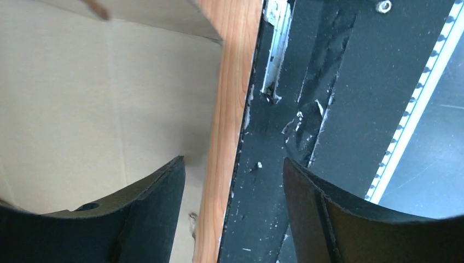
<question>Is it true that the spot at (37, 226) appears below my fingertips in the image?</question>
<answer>Yes.</answer>
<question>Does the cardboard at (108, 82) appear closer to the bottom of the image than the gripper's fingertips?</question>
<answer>No.</answer>
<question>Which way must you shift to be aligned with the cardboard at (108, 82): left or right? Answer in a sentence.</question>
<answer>To center on the cardboard at (108, 82), the arm must translate left.</answer>
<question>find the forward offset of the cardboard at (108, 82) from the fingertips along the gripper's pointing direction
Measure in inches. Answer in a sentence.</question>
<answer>The cardboard at (108, 82) lies ahead of the gripper tips, along the gripper axis, by 3.5in.</answer>
